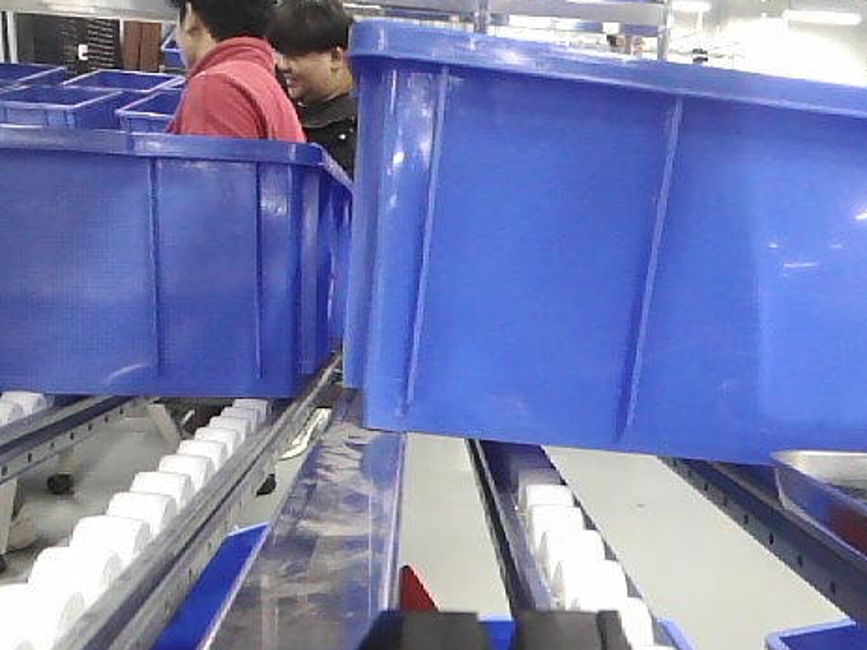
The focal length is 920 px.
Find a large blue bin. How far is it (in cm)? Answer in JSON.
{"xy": [637, 255], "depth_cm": 41.4}
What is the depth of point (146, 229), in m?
0.615
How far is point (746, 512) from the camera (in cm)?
46.9
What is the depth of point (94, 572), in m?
0.324
